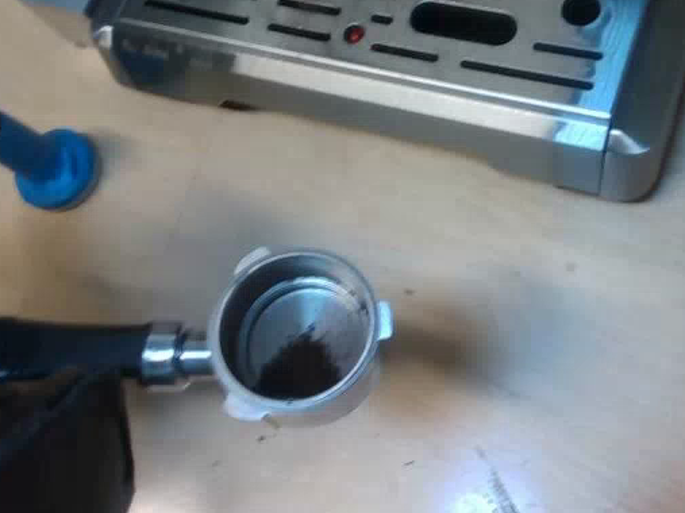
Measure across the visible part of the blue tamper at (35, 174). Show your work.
True span ≈ 4.6 cm
Opposite edges: (28, 204), (48, 131)
Span in pixels = √((48 − 28)² + (204 − 131)²) = 76 px
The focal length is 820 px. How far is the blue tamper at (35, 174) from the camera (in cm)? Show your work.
Distance = focal length × true span / span in pixels = 820 × 4.6 / 76 = 49.6 cm
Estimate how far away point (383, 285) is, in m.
0.44
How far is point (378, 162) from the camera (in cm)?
46.4
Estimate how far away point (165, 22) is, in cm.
45.8
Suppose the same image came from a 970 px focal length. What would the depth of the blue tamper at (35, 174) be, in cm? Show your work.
Distance = focal length × true span / span in pixels = 970 × 4.6 / 76 = 58.7 cm
